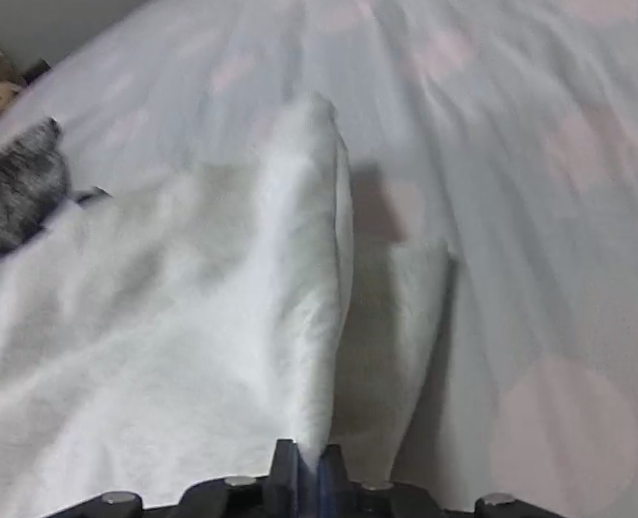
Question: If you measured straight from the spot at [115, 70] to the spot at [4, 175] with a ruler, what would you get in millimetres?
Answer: 313

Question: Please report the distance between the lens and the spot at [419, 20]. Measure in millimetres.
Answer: 495

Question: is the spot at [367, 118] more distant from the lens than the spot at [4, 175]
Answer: nope

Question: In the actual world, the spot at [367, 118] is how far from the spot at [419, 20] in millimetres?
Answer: 154

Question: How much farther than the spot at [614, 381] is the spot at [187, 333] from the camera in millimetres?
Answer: 102

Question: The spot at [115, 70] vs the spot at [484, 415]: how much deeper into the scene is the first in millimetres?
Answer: 665

